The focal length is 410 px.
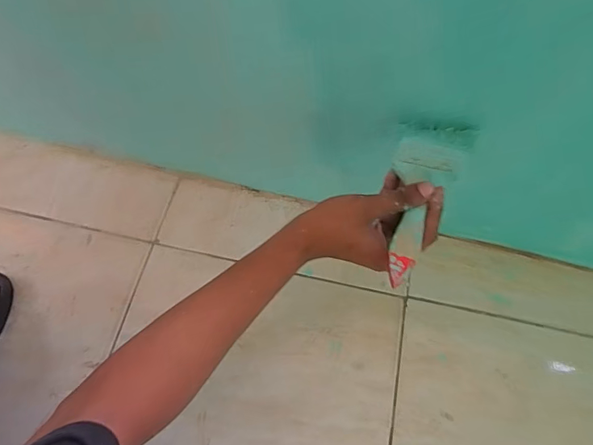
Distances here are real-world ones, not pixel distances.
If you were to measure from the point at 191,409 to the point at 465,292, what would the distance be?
42.4cm

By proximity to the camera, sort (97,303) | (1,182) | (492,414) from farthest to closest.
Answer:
(1,182)
(97,303)
(492,414)

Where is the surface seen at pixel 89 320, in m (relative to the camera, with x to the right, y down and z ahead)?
(-0.300, 0.141, 0.596)

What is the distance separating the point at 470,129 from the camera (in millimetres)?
404

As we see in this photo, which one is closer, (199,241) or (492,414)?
(492,414)

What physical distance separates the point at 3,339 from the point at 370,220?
551 millimetres

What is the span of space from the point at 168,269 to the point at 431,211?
1.378 feet

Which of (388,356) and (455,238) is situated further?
(455,238)

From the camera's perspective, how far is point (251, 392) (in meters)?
0.561

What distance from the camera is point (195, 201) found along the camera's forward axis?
2.198 ft

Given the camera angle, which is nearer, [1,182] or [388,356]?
[388,356]

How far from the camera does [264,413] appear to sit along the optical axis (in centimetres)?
55.1

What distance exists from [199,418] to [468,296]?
1.374ft

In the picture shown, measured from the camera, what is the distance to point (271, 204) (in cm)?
66.7

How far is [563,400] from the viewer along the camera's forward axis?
1.837 ft

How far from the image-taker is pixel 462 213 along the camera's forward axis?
54.9cm

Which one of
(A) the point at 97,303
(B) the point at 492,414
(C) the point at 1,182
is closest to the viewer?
(B) the point at 492,414

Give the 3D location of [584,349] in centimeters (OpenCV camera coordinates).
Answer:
(40.6, 17.9, 58.5)

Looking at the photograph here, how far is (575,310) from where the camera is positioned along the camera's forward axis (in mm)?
605

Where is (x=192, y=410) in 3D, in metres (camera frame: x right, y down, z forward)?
(-0.139, 0.249, 0.552)

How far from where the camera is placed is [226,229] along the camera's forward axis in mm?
653

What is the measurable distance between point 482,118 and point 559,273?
14.36 inches

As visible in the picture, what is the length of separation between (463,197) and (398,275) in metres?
0.221
